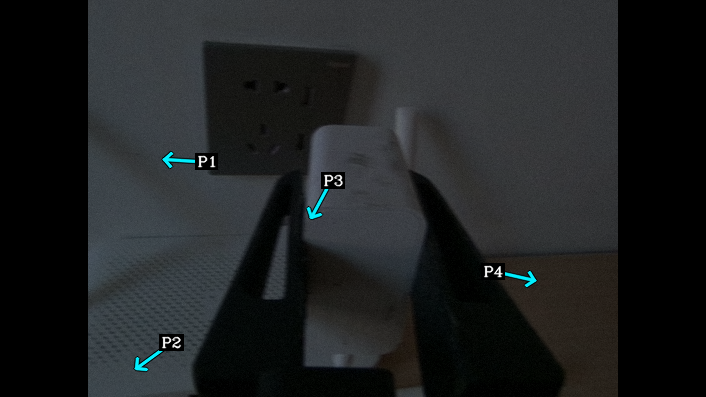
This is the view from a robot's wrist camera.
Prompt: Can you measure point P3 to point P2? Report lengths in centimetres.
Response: 19.3

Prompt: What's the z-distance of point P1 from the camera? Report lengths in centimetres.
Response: 25.5

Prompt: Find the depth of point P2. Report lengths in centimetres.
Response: 21.6

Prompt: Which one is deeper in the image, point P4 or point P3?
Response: point P4

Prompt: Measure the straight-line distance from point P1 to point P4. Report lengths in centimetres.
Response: 33.0

